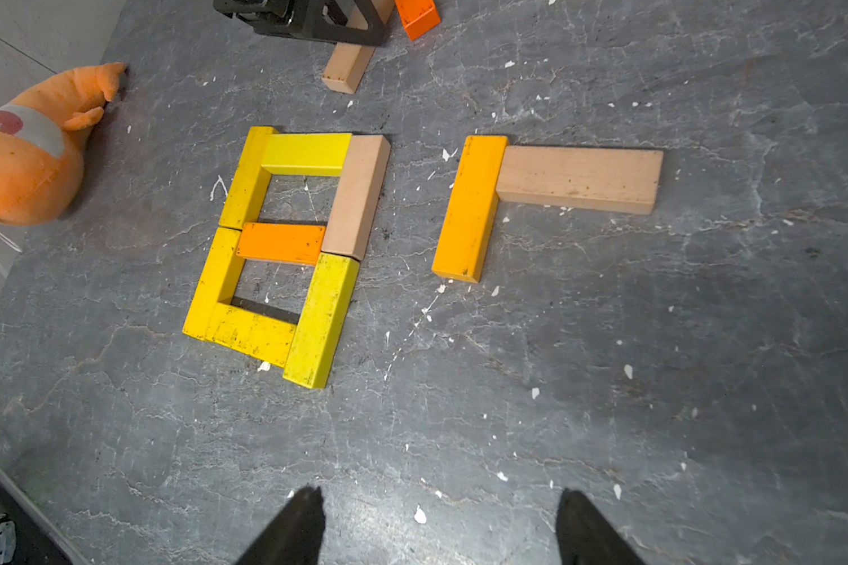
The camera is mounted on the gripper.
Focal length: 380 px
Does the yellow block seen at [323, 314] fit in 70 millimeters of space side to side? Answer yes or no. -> Yes.
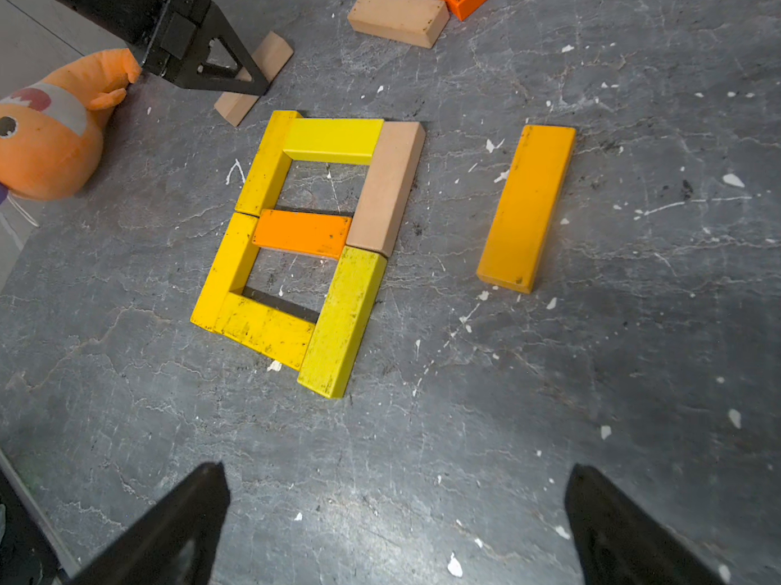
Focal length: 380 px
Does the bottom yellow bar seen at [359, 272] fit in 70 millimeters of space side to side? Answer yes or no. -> Yes.
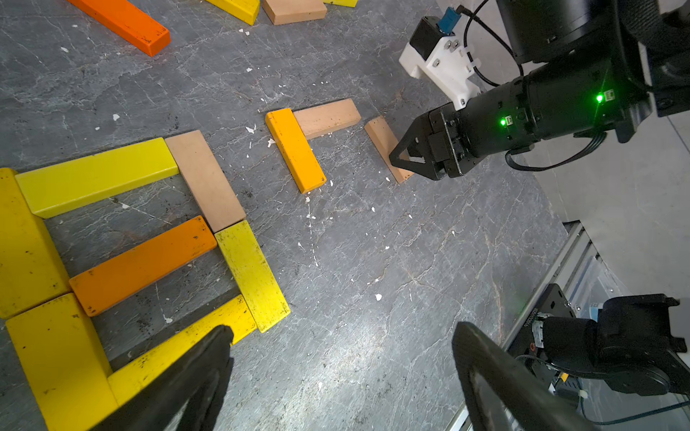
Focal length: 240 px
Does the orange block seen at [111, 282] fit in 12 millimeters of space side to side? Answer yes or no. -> No.
